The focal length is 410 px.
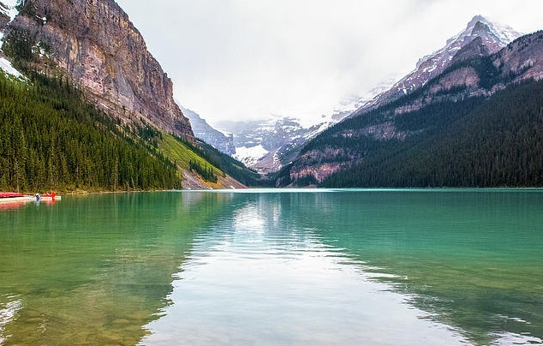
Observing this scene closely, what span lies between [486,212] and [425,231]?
2485 centimetres

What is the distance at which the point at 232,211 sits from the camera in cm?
5858

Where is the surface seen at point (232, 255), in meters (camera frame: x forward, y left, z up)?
(22.67, 2.23, -4.63)

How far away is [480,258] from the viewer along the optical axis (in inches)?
896

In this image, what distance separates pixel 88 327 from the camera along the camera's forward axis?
398 inches

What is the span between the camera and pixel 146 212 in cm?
5159

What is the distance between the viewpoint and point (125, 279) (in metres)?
15.7

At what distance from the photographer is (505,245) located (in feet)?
90.9

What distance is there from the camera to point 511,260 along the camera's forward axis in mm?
22055

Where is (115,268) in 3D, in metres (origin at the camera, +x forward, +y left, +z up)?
(17.80, 7.08, -4.33)

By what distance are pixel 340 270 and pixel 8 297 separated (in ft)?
44.1

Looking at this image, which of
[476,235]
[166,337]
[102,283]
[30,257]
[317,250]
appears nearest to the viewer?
[166,337]

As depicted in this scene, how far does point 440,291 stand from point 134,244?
1765 centimetres

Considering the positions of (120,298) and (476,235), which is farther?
(476,235)

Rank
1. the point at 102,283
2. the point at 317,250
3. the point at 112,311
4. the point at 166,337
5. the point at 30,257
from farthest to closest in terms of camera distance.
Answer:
the point at 317,250 > the point at 30,257 > the point at 102,283 > the point at 112,311 > the point at 166,337

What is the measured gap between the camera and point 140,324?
1062cm

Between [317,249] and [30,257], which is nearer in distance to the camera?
[30,257]

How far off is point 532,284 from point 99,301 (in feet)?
52.1

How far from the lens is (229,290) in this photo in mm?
14895

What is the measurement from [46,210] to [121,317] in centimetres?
4937

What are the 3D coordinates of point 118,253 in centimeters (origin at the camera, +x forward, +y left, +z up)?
(2168, 842, -447)

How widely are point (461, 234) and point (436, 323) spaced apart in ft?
78.3

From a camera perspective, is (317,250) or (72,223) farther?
(72,223)
